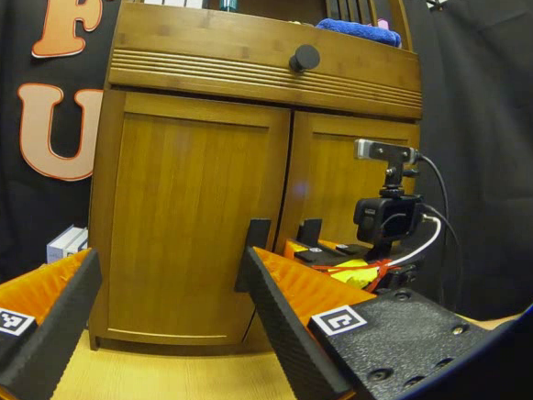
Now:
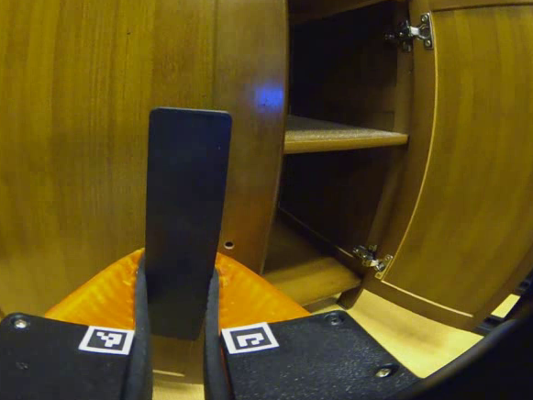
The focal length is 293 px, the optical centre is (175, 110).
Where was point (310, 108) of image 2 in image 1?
hidden
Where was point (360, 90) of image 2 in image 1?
hidden
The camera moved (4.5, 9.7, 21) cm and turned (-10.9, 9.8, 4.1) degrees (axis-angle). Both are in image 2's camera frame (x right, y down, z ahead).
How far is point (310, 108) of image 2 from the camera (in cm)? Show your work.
In image 1: hidden, so can't triangulate
Depth ≈ 54.6 cm
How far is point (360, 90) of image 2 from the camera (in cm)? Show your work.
In image 1: hidden, so can't triangulate
Depth ≈ 40.5 cm
